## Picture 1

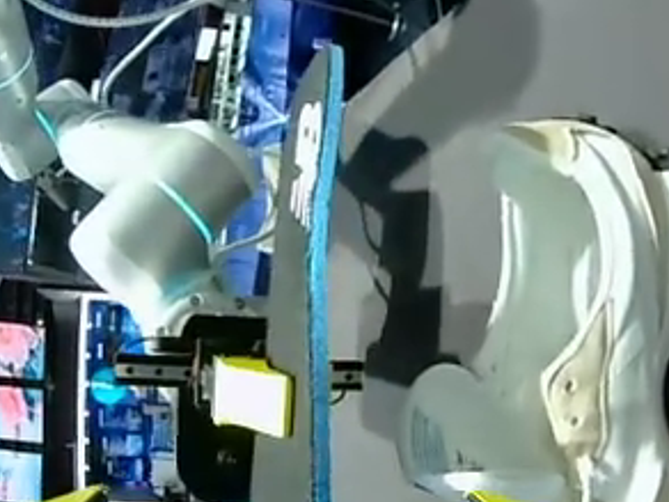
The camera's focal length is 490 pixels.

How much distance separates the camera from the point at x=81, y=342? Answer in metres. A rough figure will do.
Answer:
approximately 5.49 metres
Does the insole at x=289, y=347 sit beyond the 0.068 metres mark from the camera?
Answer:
yes
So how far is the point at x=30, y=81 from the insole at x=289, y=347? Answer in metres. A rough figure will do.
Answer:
approximately 0.49 metres
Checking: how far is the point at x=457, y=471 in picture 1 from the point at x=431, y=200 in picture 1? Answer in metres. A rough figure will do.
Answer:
approximately 0.36 metres
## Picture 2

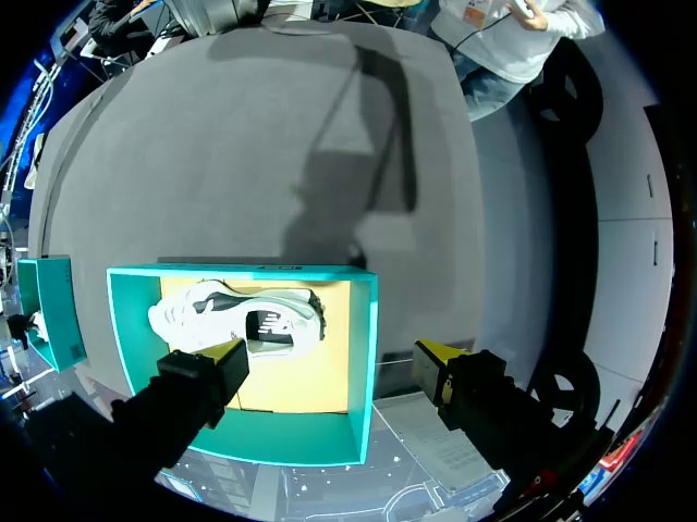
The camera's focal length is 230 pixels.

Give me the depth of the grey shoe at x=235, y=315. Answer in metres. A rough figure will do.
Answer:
approximately 0.26 metres
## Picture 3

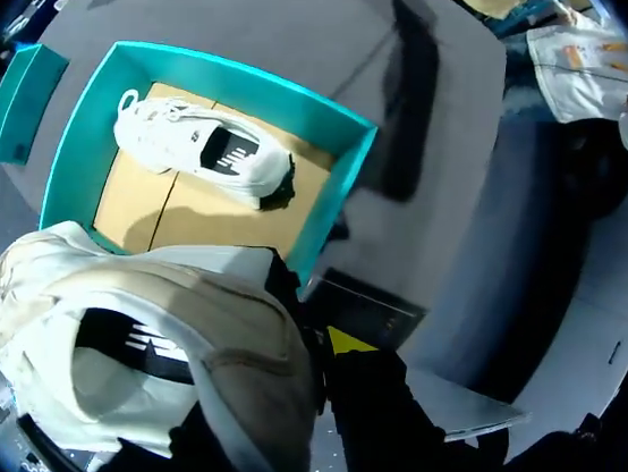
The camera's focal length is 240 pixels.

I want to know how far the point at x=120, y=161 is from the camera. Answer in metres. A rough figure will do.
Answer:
approximately 0.30 metres
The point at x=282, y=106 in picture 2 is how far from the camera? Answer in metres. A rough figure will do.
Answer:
approximately 0.35 metres
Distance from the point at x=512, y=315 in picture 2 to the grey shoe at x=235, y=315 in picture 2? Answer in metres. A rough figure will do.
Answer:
approximately 1.63 metres
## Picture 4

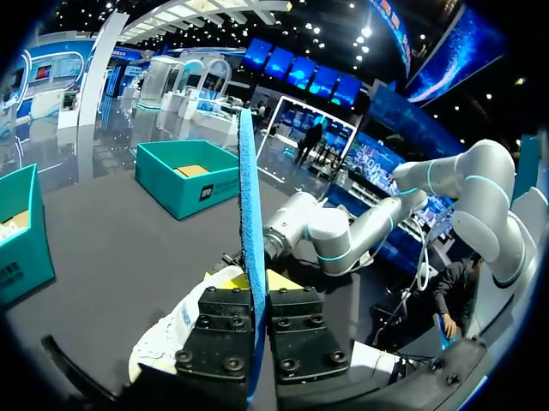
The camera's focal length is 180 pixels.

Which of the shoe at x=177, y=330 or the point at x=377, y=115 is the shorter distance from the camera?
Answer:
the shoe at x=177, y=330
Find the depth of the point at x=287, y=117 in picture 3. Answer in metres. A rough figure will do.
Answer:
approximately 0.27 metres
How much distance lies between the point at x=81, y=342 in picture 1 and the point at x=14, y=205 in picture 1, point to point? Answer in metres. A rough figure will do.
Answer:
approximately 4.08 metres
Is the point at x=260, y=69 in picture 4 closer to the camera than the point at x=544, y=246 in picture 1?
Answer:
no
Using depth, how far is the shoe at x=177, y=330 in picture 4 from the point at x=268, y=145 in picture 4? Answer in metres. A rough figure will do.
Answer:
approximately 5.61 metres
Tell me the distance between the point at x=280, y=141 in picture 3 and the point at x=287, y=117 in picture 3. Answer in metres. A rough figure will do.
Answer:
approximately 0.06 metres
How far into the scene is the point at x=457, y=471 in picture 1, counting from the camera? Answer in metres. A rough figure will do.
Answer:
approximately 0.14 metres
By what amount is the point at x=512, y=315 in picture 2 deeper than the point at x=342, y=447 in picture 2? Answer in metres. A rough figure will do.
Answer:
approximately 0.92 metres
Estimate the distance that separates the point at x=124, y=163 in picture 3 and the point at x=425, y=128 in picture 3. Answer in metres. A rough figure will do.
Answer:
approximately 0.52 metres
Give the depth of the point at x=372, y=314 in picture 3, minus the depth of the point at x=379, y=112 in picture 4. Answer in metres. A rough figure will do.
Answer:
-1.36 metres
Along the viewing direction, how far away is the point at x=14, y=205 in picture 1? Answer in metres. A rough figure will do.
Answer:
approximately 2.02 metres
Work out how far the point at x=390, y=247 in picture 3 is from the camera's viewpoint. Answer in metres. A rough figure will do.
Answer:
approximately 0.37 metres
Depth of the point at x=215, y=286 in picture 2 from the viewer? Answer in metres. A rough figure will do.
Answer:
approximately 0.32 metres
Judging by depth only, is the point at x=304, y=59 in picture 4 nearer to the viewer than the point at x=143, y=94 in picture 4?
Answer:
no
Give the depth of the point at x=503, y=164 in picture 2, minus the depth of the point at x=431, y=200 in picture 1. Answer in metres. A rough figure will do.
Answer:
0.71 metres
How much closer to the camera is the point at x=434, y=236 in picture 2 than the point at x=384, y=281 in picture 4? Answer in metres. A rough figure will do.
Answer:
1.53 metres
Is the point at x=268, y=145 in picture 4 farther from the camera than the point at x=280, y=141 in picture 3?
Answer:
yes
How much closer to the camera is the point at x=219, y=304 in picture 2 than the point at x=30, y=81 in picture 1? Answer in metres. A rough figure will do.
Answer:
0.18 metres
